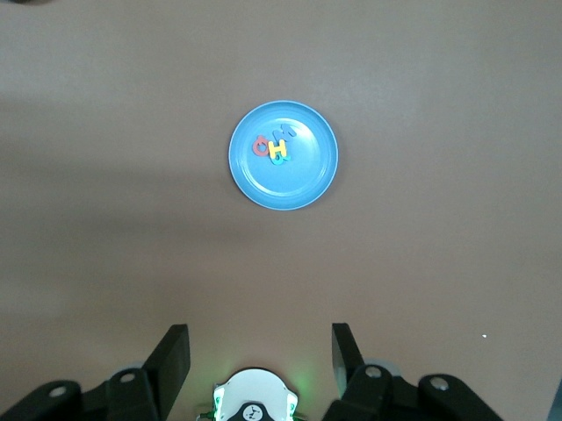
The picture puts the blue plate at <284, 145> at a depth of 24.6 inches.
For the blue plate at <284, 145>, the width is 7.7 inches.
